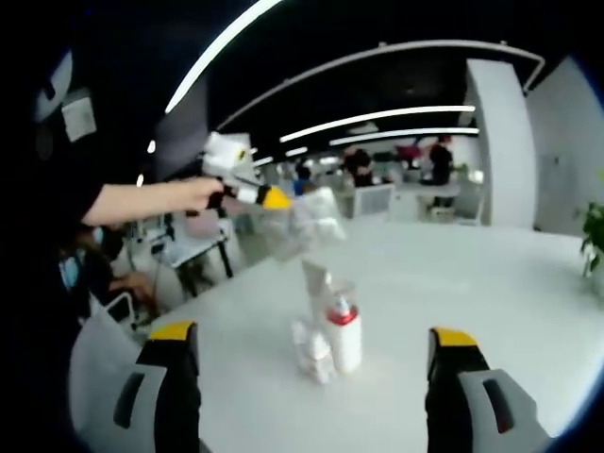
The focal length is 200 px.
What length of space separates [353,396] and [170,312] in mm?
587

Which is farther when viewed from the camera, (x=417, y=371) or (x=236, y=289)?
(x=236, y=289)

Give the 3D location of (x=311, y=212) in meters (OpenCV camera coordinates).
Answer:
(-0.005, -0.045, 0.377)

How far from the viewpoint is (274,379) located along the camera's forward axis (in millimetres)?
278

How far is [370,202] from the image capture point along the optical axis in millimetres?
1853

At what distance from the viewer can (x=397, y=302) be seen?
432 millimetres

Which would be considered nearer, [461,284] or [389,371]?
[389,371]

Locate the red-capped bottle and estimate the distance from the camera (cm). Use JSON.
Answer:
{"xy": [343, 335], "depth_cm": 24.7}

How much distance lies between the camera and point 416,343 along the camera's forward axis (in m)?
0.301

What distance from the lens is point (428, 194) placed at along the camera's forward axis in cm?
204.6

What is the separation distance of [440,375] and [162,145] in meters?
1.162

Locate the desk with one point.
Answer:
(491, 283)

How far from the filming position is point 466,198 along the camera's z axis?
1.615 metres

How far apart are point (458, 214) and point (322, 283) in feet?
6.994

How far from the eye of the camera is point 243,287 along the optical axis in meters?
0.623

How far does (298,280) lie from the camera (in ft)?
2.039

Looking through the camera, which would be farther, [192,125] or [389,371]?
[192,125]

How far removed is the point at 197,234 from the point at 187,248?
0.148 meters

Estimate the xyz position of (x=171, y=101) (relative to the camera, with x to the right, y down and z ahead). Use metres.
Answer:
(-1.863, -1.764, 1.644)
